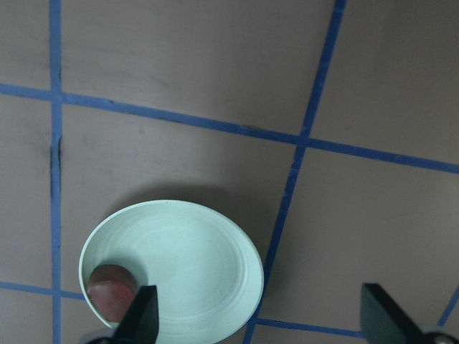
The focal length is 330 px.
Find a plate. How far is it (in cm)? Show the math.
Pixel: (186, 265)
Edges: (78, 271), (263, 271)
Size in the image = 263 − 78 = 185 px
Real size ≈ 19.8 cm
Distance = focal length × real size ÷ size in the image = 330 × 19.8 ÷ 185 = 35.3 cm
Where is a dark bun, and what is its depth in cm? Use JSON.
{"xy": [111, 286], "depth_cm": 34.6}
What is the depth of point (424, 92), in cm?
31.6
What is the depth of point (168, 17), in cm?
29.0
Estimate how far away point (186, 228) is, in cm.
36.4
